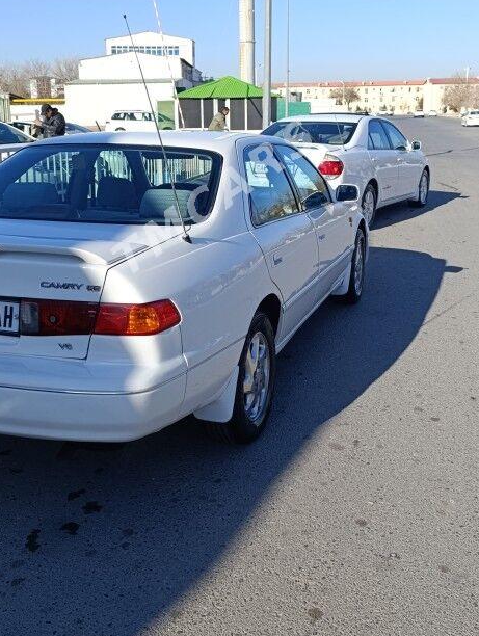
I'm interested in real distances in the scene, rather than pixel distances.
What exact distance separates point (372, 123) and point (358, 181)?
1.33 metres

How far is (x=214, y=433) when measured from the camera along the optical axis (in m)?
3.65

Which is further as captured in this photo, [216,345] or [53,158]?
[53,158]

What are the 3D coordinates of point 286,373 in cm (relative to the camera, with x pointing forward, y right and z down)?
(472, 30, 35)

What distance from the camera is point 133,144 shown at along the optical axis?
395cm

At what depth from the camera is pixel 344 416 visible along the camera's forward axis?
410 cm

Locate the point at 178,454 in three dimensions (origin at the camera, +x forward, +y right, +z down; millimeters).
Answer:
(3678, -304, 671)

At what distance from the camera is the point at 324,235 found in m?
5.00

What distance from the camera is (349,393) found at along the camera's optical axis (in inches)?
174

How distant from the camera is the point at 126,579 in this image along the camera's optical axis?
9.05 feet

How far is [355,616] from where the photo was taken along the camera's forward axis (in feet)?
8.45

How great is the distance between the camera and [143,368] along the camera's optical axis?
2769mm

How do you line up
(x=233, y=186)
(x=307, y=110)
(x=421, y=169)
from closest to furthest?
(x=233, y=186) → (x=421, y=169) → (x=307, y=110)

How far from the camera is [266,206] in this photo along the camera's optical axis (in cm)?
412

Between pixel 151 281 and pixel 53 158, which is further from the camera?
pixel 53 158

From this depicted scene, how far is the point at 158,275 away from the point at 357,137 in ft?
25.0

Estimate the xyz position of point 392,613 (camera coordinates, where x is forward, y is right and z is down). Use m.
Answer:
(2.59, 0.52, 1.01)

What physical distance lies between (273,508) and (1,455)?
4.60ft

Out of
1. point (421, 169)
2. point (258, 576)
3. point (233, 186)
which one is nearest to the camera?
point (258, 576)

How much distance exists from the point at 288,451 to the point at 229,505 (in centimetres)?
58

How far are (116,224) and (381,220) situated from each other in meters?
8.40

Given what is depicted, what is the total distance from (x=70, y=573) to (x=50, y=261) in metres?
1.17

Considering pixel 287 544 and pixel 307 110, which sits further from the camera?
pixel 307 110
